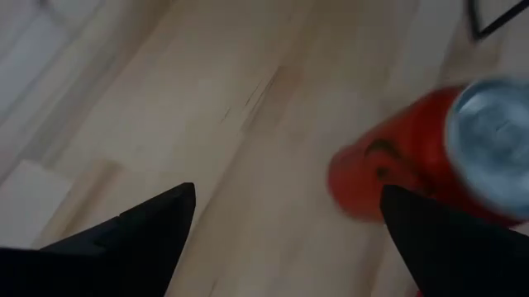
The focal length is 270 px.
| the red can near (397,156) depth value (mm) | 116 |
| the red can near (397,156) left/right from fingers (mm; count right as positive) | 47 |
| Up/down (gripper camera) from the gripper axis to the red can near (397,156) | up |
